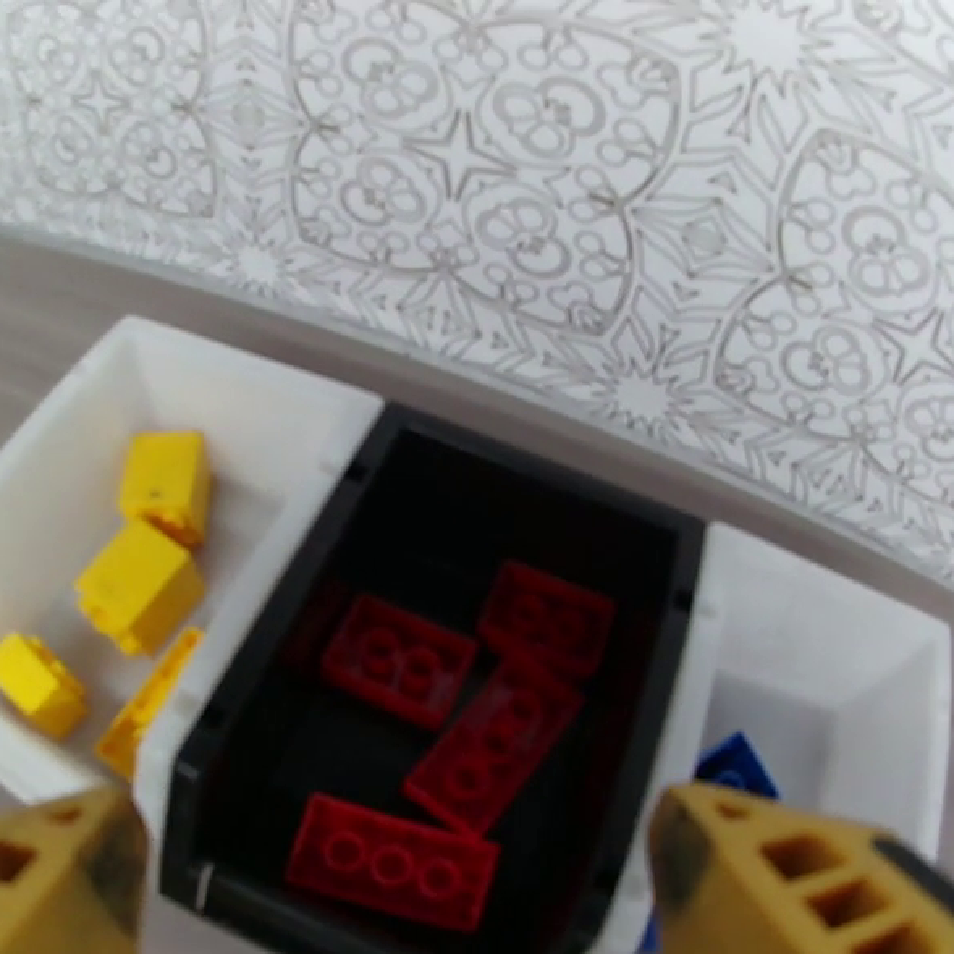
Compared with the fingertips, the black bin at pixel (524, 463) sits off to the side by 1.5 in right.
Only counting the approach direction, the blue lego at pixel (734, 760) is forward of the fingertip plane by 3.1 in.
Relative to the gripper, the white bin at pixel (831, 647) is on the right.
